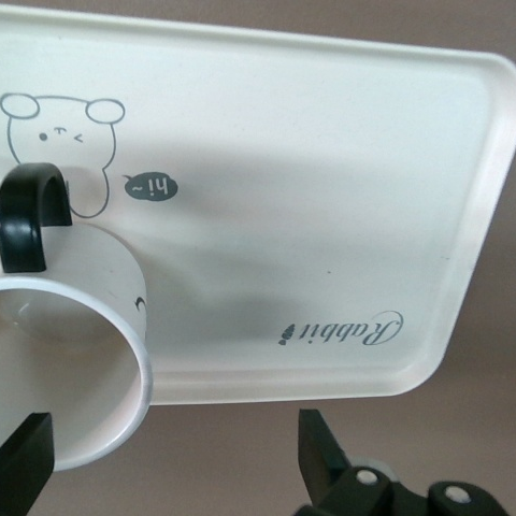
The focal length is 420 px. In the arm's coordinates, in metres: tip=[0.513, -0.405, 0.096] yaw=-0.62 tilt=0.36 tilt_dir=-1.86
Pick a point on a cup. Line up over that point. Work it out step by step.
Cup: pixel (42, 332)
Spot straight below the gripper: (167, 298)
Error right in the image ≈ -0.077 m
Error up in the image ≈ -0.017 m
Image right, in the arm's axes = (cos(yaw), sin(yaw)) = (cos(-0.62), sin(-0.62)) = (0.814, -0.581)
Image up, in the arm's axes = (-sin(yaw), cos(yaw)) = (0.581, 0.814)
Move = error right × image right + error up × image up = -0.077 × (0.814, -0.581) + (-0.017) × (0.581, 0.814) = (-0.073, 0.031) m
Target = tip + move = (0.513, -0.405) + (-0.073, 0.031) = (0.440, -0.374) m
Distance to move = √((-0.073)² + 0.031²) = 0.079 m
Already lined up (within 0.02 m)? 0.079 ≥ 0.02, so no
